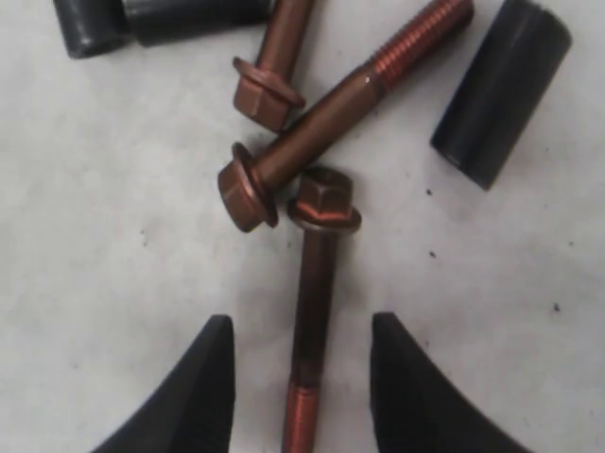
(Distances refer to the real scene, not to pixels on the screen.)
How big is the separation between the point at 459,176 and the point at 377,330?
45mm

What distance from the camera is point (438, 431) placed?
0.077 m

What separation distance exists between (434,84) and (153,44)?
0.225 feet

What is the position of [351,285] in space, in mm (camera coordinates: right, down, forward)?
(12, 21, 126)

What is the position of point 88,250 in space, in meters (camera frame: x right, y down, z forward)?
(-0.057, 0.011, 0.124)

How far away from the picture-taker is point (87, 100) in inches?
4.55

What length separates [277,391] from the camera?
0.132m

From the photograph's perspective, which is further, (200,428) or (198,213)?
(198,213)

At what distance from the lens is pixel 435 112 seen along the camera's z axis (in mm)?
118

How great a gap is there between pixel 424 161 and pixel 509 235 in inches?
1.20

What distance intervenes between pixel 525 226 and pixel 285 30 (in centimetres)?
7.9

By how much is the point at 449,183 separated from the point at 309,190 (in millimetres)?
37

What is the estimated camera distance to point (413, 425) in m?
0.085

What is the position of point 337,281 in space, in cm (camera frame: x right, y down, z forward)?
(0.9, 2.0, 12.6)

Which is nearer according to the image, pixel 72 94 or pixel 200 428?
pixel 200 428

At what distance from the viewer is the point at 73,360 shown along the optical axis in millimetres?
131

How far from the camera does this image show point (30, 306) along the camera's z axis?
12.6cm

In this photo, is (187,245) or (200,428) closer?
(200,428)

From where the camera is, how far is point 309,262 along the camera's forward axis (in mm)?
118

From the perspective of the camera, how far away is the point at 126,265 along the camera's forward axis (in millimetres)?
125

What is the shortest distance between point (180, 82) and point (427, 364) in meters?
0.086
